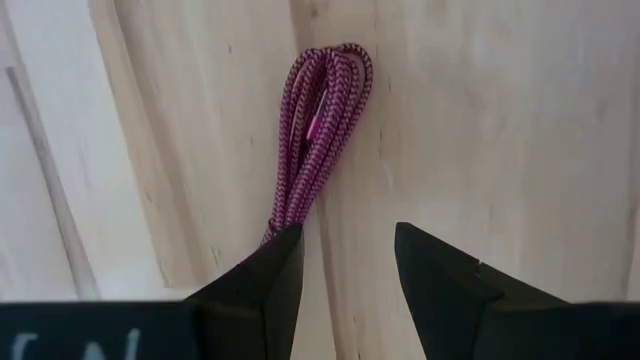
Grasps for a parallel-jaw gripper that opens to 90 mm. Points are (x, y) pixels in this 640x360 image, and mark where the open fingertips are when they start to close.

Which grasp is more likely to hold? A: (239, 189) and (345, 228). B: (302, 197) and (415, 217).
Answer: A

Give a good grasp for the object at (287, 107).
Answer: [[256, 140], [370, 164]]

